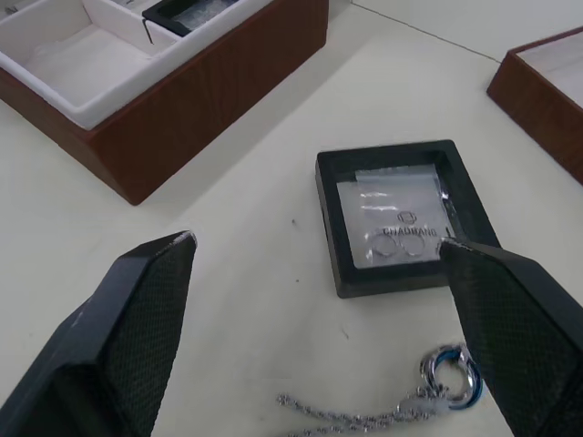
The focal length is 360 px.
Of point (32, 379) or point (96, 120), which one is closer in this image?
point (32, 379)

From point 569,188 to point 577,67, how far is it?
4.08 inches

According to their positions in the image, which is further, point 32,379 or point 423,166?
point 423,166

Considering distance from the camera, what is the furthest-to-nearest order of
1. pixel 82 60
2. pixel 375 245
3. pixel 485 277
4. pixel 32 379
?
pixel 82 60 > pixel 375 245 > pixel 485 277 > pixel 32 379

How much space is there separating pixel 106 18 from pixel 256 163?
0.159 meters

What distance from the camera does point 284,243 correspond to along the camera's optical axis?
16.9cm

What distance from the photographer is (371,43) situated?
0.247 meters

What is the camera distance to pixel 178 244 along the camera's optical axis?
0.088 metres

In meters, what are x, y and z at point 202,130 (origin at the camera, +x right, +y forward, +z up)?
(-0.047, 0.191, 0.048)

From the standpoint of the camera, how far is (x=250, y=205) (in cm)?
18.1

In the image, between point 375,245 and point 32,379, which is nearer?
point 32,379

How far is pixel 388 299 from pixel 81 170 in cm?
17.3

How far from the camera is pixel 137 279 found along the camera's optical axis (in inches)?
2.70

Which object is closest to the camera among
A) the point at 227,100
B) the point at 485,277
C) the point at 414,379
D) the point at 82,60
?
the point at 485,277

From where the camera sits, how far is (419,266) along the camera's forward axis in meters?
0.144

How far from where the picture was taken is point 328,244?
16.5 centimetres

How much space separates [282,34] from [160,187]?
4.33 inches

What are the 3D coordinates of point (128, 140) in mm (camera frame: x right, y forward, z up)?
(-71, 157, 35)

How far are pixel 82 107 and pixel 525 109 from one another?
0.224 m

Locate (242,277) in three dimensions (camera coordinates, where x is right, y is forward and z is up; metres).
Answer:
(-0.021, 0.160, -0.026)

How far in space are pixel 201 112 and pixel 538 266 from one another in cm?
16.1

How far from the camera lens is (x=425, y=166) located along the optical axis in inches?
7.16

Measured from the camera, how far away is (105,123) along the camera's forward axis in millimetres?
145
